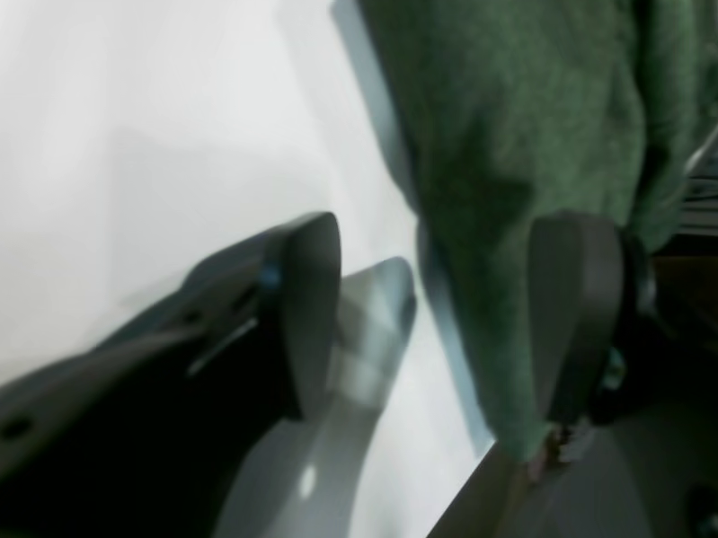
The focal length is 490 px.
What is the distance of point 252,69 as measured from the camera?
103mm

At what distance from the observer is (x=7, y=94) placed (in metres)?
0.080

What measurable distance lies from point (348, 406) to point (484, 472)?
8.7cm

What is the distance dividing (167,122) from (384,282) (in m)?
0.064

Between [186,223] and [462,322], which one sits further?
[462,322]

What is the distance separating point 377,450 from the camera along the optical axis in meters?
0.142

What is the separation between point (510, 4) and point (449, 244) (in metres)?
0.060

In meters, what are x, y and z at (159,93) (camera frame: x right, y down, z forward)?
(-0.034, -0.031, 0.093)

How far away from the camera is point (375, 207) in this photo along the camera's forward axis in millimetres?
129

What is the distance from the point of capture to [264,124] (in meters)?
0.107

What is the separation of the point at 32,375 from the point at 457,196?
3.60 inches

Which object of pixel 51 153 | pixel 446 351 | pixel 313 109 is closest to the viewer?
pixel 51 153

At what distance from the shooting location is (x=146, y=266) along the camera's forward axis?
0.096 meters

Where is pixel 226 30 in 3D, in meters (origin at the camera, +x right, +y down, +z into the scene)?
(-0.024, -0.045, 0.099)

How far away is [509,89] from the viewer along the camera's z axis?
0.366 feet

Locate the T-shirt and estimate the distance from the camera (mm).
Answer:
[513,106], 113 mm

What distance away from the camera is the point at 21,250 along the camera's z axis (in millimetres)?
84

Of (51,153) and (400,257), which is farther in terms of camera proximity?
(400,257)
